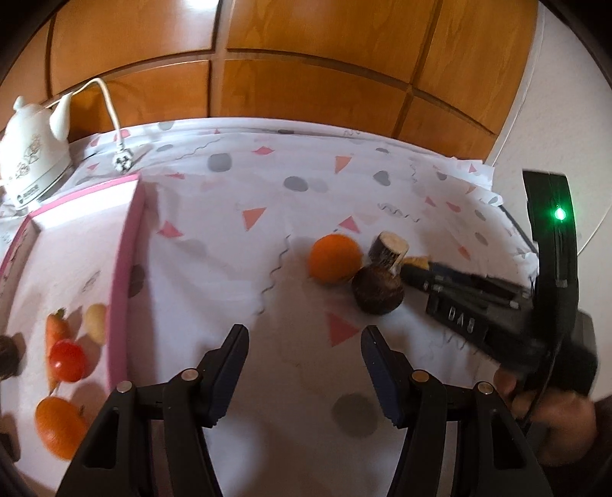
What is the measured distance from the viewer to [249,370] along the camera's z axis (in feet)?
0.425

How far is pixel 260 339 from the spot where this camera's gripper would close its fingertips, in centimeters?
3.3

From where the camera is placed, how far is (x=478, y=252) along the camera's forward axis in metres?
0.272

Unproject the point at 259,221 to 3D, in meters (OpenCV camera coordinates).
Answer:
(-0.043, -0.043, 0.221)

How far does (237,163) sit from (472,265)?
328mm

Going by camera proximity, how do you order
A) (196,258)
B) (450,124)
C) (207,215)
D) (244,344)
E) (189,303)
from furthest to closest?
(450,124) → (207,215) → (196,258) → (189,303) → (244,344)

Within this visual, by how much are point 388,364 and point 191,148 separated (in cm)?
36.9

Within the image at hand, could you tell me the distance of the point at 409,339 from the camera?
16.6cm

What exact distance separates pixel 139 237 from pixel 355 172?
28.2 centimetres

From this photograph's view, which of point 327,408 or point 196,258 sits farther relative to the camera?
point 196,258

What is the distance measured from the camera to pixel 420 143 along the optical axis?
461 millimetres

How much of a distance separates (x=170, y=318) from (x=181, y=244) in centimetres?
7.2

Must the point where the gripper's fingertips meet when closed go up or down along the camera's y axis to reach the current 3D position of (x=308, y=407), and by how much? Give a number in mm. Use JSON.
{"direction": "down", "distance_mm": 49}

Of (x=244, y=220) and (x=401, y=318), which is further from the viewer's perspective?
(x=244, y=220)

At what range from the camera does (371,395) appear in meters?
0.131

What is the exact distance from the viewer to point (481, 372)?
150 millimetres

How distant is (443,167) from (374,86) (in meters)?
0.249

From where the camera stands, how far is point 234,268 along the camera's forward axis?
17.9 cm

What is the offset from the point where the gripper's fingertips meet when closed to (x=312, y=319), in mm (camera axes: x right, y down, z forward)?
(7, 3, 33)

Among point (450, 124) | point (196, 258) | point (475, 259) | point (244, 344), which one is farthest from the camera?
point (450, 124)

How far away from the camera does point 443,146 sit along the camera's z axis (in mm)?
472

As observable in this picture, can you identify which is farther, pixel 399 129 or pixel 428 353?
pixel 399 129

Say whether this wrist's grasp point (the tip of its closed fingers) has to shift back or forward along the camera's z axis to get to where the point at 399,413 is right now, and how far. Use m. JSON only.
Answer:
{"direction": "back", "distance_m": 0.071}

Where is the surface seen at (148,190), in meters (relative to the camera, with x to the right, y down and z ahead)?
(-0.170, -0.083, 0.209)

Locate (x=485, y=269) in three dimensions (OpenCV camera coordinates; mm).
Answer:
(249, 4, 250)

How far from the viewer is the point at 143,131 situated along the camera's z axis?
11.20 inches

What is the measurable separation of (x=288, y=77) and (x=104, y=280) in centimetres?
41.3
